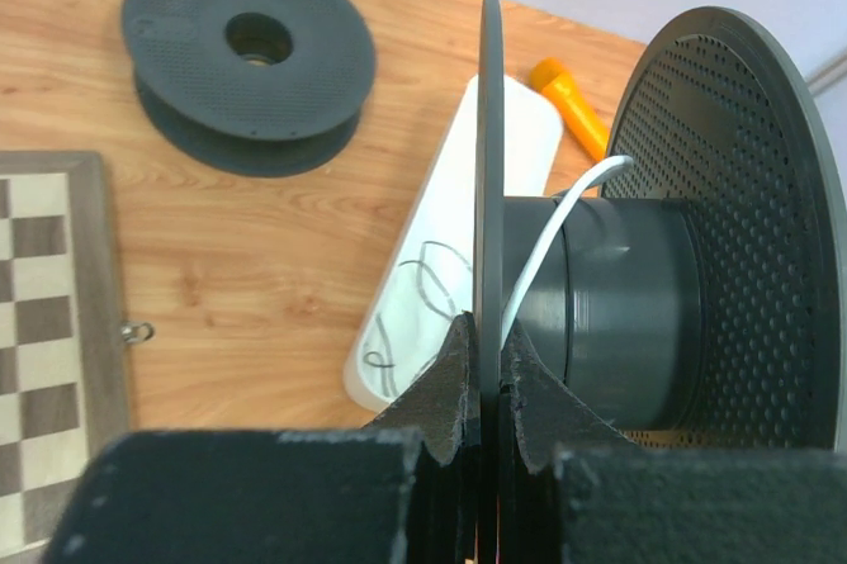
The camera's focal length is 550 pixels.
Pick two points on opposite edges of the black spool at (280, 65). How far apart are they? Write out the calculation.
Real span ≈ 18.7 cm
Edge pixels: (135, 65), (374, 65)
Span in the image = 374 − 135 = 239 px
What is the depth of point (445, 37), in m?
0.639
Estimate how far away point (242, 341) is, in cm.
43.4
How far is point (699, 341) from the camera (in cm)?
15.8
